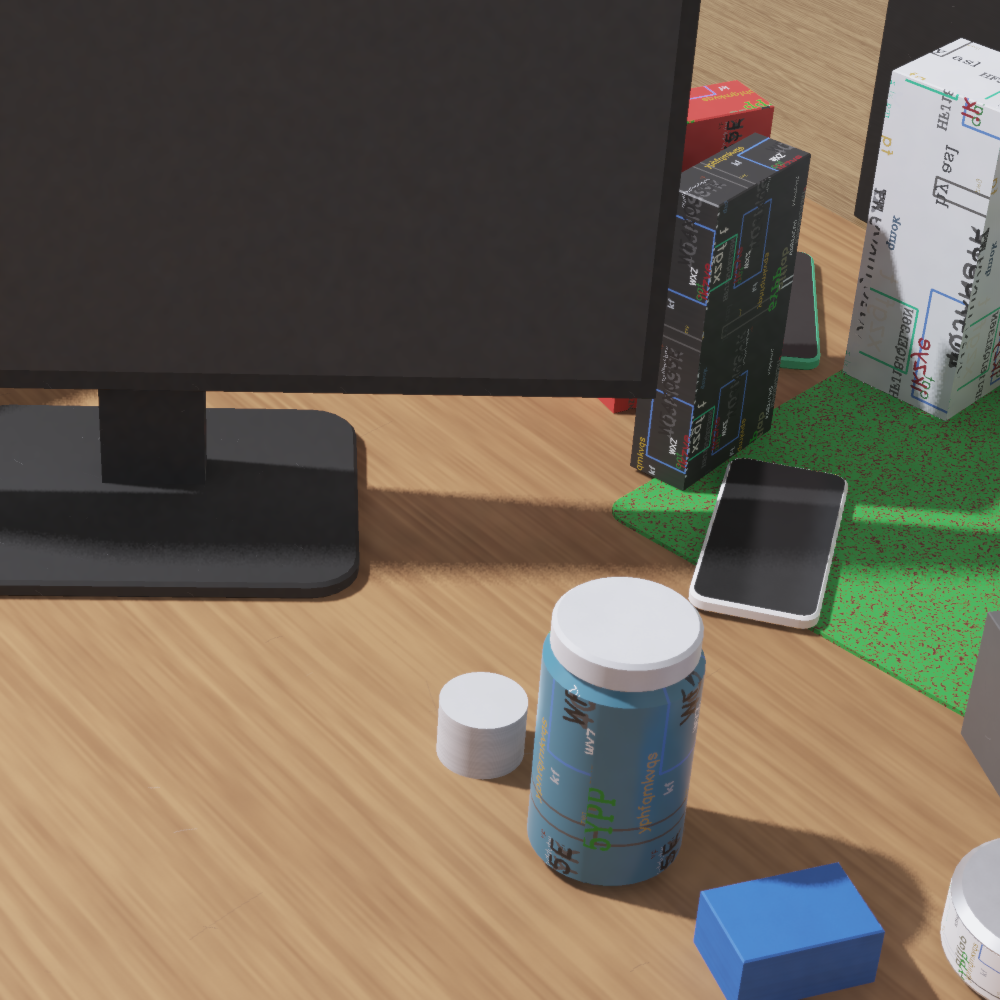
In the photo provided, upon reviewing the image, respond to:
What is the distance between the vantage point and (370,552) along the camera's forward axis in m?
1.24

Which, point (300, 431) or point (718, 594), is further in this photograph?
point (300, 431)

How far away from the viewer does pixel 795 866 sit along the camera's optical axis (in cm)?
105.5

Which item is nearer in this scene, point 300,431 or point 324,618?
point 324,618

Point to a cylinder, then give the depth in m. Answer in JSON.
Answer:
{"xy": [481, 725], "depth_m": 1.076}

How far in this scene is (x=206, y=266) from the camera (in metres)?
1.18

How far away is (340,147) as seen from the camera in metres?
1.14

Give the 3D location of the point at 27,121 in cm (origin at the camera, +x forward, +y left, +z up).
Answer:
(112.4, 22.8, 18.2)

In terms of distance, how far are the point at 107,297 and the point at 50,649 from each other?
0.591ft

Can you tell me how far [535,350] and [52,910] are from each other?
39.2 centimetres

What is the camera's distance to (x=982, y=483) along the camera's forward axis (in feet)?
4.33

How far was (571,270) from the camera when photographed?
3.902 feet

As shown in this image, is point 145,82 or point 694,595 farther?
point 694,595

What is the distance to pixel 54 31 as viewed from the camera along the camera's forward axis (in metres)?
1.10

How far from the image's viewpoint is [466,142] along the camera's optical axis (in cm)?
114.5

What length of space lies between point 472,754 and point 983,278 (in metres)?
0.45

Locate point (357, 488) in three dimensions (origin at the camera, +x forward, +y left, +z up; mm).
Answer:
(1270, 78, 6)

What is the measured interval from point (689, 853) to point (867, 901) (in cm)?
8.2
